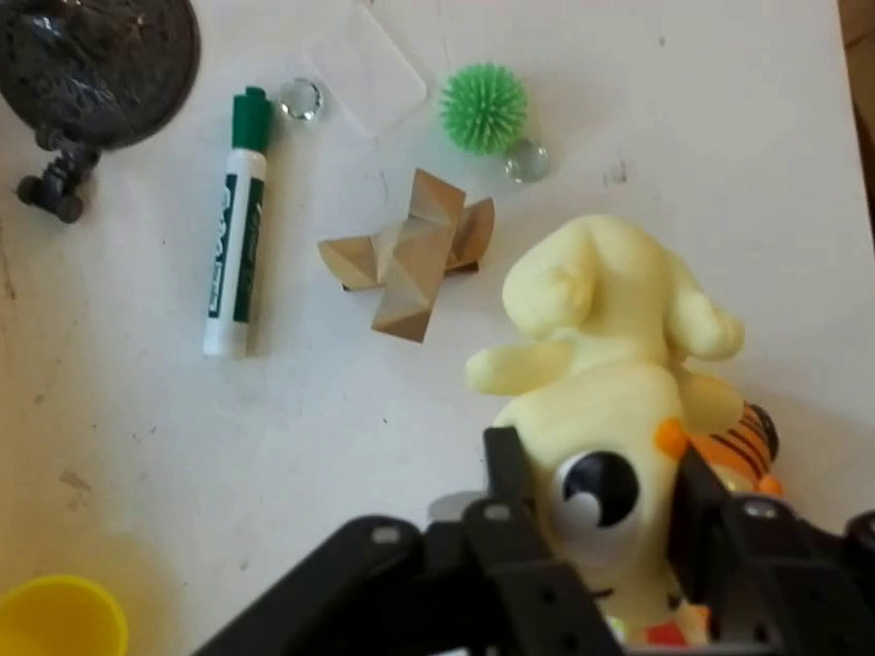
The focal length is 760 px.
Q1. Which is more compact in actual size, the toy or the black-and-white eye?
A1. black-and-white eye

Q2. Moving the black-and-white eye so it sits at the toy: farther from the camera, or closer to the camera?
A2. farther

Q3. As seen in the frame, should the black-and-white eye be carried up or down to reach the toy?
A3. up

